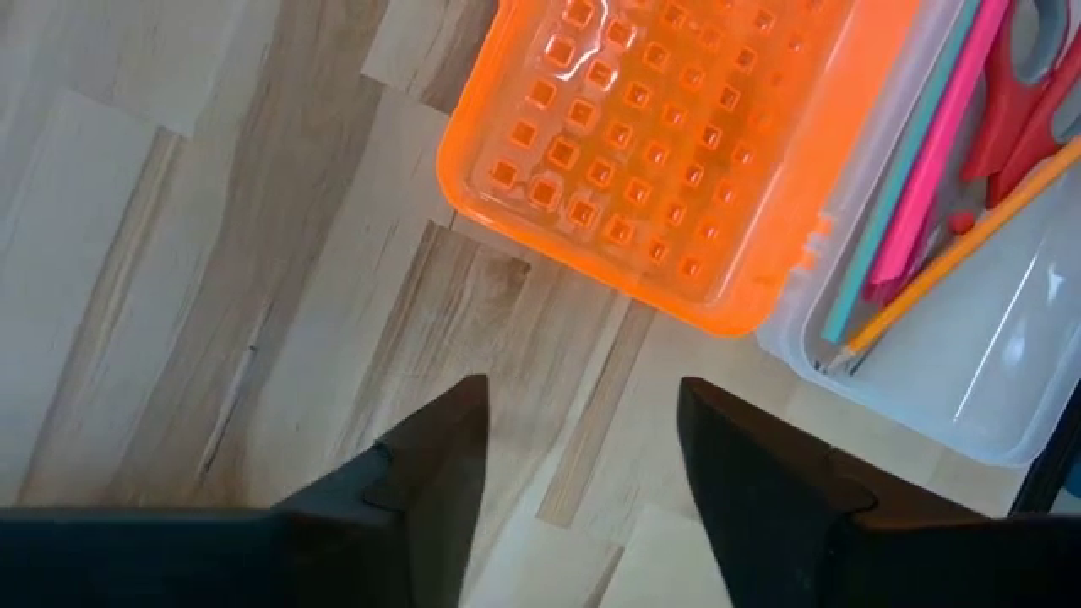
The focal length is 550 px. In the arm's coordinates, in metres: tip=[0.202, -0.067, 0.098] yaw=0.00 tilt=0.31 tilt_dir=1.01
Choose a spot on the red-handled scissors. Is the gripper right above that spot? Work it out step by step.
Red-handled scissors: at (1022, 135)
Where the gripper would land: (524, 334)
Gap right in the image ~ 0.216 m
Gap up in the image ~ 0.082 m
Image right, in the arm's axes = (cos(yaw), sin(yaw)) = (cos(0.00), sin(0.00)) = (1.000, 0.000)
Image up, in the arm's axes = (-sin(yaw), cos(yaw)) = (0.000, 1.000)
Move = gap right * image right + gap up * image up = 0.216 * (1.000, 0.000) + 0.082 * (0.000, 1.000) = (0.216, 0.082) m
Goal = tip + move = (0.202, -0.067) + (0.216, 0.082) = (0.418, 0.015) m
Length of the move = sqrt(0.216**2 + 0.082**2) = 0.231 m
Lined up (within 0.02 m)? 0.231 >= 0.02, so no
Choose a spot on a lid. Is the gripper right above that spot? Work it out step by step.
Lid: at (659, 119)
Where the gripper would land: (524, 334)
Gap right in the image ~ 0.055 m
Gap up in the image ~ 0.085 m
Image right, in the arm's axes = (cos(yaw), sin(yaw)) = (cos(0.00), sin(0.00)) = (1.000, 0.000)
Image up, in the arm's axes = (-sin(yaw), cos(yaw)) = (0.000, 1.000)
Move = gap right * image right + gap up * image up = 0.055 * (1.000, 0.000) + 0.085 * (0.000, 1.000) = (0.055, 0.085) m
Goal = tip + move = (0.202, -0.067) + (0.055, 0.085) = (0.257, 0.018) m
Length of the move = sqrt(0.055**2 + 0.085**2) = 0.101 m
Lined up (within 0.02 m)? 0.101 >= 0.02, so no
